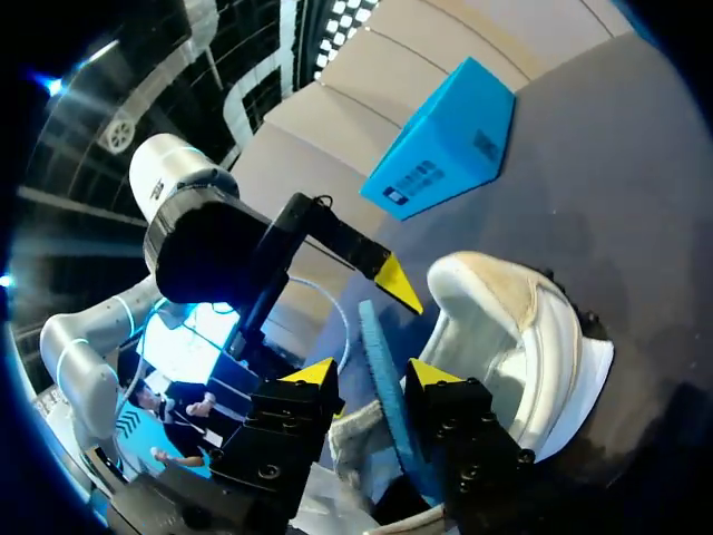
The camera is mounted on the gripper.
Input: i need the depth for pixel x=374, y=93
Roughly is fine. Write numbers in words.
Output: one hundred seventy-five centimetres
Input: When you look at this picture and think about how far things are from the camera, which would you say is nearer, pixel x=221, y=135 or pixel x=315, y=136?
Output: pixel x=315, y=136
Input: What distance separates pixel x=362, y=397 from the camera? Roughly is fine. Write numbers in words.
Output: thirty-three centimetres
Input: Given pixel x=308, y=404 and pixel x=328, y=134, return the one farther from the camera.
Output: pixel x=328, y=134
Input: What's the distance to pixel x=267, y=356 from the camera position? Roughly is fine. Write numbers in words.
Output: fifteen centimetres
